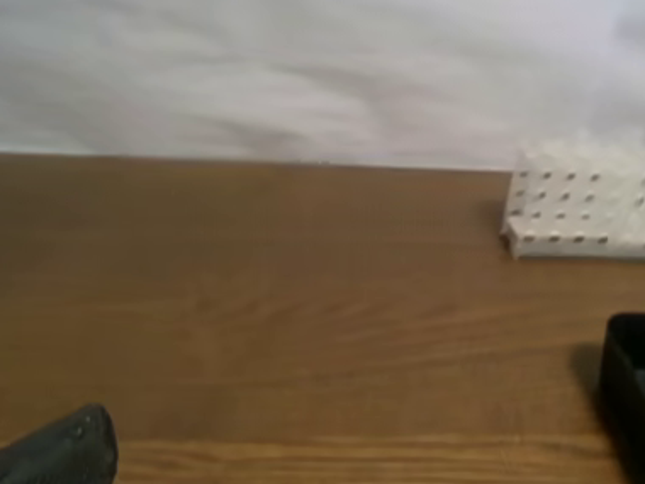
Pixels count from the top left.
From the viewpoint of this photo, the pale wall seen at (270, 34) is 0.564 m away.
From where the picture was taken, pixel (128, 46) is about 0.577 m away.
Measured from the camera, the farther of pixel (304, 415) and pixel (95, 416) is pixel (304, 415).
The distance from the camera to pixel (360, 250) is 0.481 m.
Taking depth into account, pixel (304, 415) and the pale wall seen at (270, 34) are 0.395 m apart.
